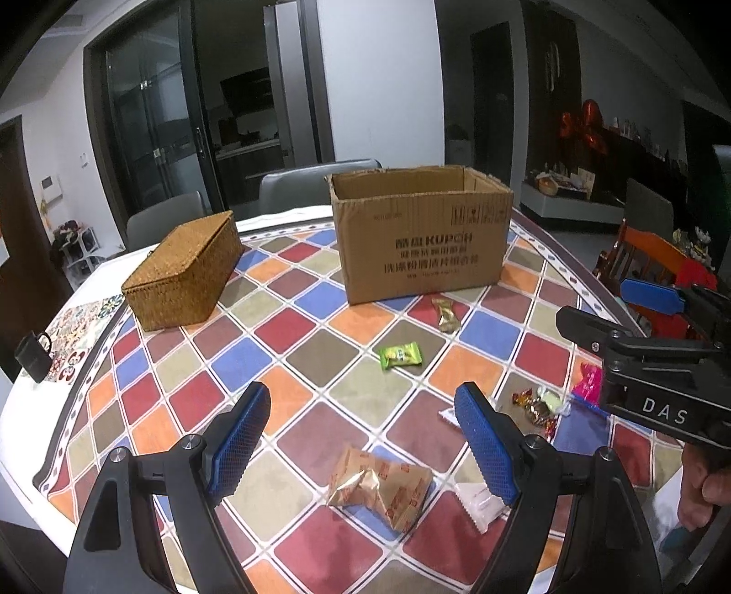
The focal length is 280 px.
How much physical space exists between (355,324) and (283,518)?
24.5cm

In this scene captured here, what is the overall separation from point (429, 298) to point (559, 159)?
2718 mm

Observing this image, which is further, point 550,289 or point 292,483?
point 550,289

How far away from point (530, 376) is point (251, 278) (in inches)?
17.98

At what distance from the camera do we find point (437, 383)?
28.1cm

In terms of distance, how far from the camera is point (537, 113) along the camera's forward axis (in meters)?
1.640

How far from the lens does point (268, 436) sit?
24.8cm

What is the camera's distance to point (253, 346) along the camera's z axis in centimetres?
34.6

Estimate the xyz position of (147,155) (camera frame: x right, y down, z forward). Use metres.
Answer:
(-1.356, -0.981, 1.176)

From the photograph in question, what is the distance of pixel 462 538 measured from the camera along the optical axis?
0.158 meters

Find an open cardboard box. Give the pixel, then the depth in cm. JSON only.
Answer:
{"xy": [423, 238], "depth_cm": 33.0}

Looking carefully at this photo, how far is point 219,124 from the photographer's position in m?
2.771

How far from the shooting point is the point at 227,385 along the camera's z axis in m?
0.298

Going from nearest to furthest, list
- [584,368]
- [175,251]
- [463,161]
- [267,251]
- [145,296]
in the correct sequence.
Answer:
[584,368], [145,296], [175,251], [267,251], [463,161]

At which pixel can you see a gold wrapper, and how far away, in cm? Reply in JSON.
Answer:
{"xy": [447, 313], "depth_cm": 34.6}

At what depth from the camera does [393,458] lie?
0.224 metres

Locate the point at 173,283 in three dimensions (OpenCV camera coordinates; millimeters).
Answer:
(-276, -39, 344)

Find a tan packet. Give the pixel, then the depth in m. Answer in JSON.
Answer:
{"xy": [382, 487], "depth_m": 0.172}

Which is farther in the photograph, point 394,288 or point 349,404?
point 394,288

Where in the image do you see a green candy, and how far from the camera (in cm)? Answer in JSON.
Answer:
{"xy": [400, 354], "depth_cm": 29.9}

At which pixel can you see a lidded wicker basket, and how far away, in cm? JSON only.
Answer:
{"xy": [185, 270], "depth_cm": 34.2}

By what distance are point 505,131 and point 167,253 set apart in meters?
3.090
